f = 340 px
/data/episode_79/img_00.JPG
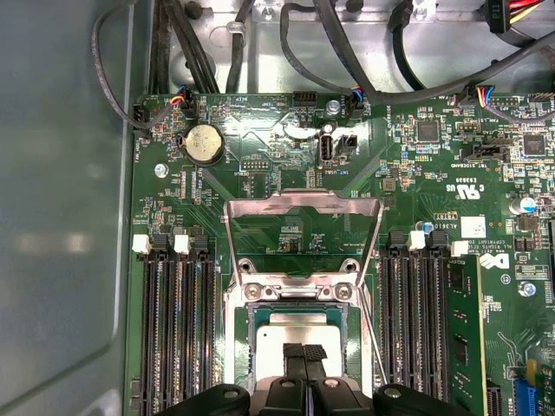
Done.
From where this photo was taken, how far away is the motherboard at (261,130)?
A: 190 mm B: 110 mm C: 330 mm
A: 190 mm
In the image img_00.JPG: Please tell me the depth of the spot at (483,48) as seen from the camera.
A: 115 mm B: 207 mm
B: 207 mm
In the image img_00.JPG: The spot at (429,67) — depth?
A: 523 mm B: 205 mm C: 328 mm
B: 205 mm
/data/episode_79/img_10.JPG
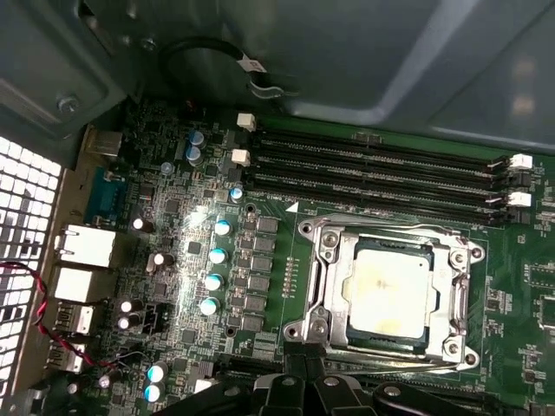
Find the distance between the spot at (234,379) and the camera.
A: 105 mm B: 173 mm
B: 173 mm
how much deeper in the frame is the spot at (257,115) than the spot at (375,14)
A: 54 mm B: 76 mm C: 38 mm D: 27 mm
B: 76 mm
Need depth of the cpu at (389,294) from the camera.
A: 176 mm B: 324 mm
A: 176 mm
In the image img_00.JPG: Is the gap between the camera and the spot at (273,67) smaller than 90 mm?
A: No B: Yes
A: No
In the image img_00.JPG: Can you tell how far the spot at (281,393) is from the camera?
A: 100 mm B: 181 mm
A: 100 mm
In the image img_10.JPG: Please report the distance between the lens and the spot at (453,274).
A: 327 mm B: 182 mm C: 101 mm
B: 182 mm
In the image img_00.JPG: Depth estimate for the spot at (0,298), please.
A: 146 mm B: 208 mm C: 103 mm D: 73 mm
C: 103 mm
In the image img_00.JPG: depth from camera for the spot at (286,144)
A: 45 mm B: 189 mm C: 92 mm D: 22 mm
B: 189 mm
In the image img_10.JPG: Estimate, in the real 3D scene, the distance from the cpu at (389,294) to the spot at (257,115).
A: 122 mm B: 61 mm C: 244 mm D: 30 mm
A: 122 mm
